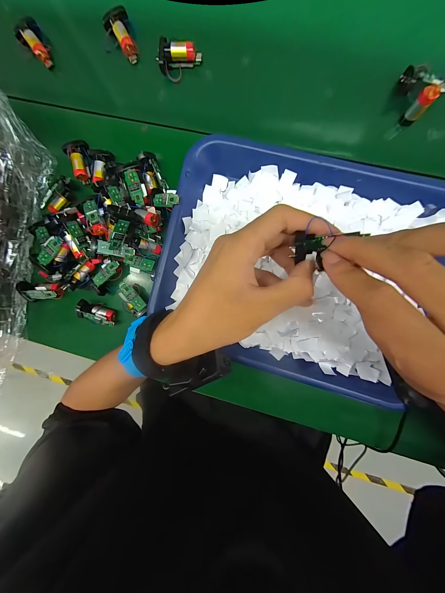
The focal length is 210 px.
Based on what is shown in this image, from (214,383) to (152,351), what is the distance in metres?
0.158

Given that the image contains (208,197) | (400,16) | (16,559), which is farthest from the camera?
(400,16)

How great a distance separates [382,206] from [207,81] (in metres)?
0.272

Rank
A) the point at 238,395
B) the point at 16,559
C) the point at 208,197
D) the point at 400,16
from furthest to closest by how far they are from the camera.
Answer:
the point at 400,16
the point at 238,395
the point at 208,197
the point at 16,559

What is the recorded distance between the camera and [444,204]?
0.247 metres

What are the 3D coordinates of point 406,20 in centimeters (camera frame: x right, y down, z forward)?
(28.7, -43.4, 35.8)

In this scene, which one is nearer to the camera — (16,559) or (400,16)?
(16,559)

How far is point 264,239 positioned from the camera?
0.466ft

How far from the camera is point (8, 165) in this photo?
0.818ft

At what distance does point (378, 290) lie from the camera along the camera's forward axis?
0.114 m

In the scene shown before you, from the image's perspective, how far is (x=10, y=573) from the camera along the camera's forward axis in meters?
0.124

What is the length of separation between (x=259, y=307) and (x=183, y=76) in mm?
333

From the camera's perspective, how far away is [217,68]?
282mm

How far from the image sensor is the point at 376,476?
3.322 feet

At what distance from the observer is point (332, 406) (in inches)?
11.69

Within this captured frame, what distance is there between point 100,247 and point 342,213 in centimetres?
29.9

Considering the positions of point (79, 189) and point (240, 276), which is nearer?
point (240, 276)

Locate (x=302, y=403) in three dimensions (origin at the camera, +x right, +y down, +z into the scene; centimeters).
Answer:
(11.1, 15.2, 30.2)

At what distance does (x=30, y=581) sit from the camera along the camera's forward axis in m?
0.120

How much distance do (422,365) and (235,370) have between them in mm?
239

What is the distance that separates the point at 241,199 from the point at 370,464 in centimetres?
139.2

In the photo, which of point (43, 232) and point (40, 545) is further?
point (43, 232)

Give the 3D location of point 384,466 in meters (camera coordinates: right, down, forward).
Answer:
(0.745, 0.793, 1.004)
